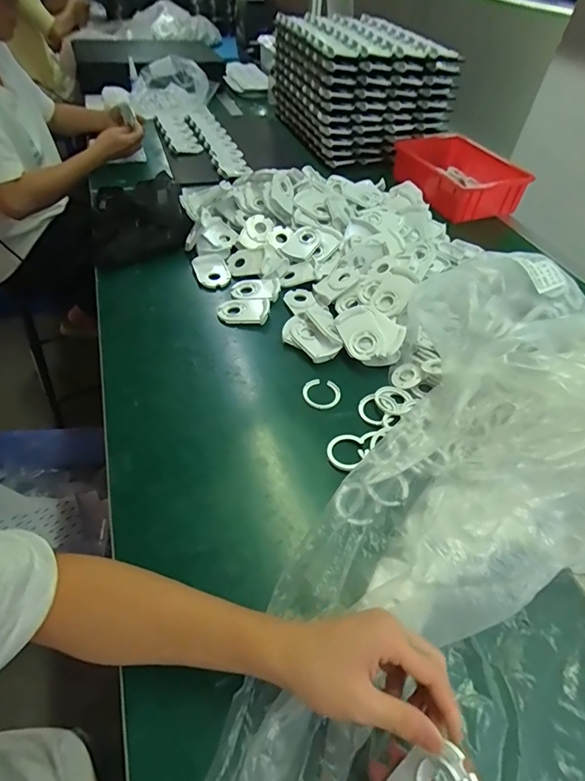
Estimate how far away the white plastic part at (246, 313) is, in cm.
68.5
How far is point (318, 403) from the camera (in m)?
0.583
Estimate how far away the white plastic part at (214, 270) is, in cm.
76.7
